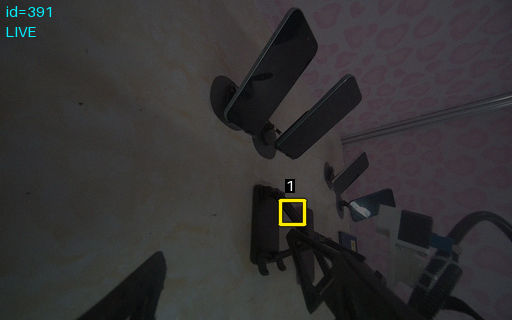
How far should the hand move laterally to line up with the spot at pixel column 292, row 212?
It's 6.9 cm right.
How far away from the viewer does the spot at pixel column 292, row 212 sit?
27.2 cm, roughly.
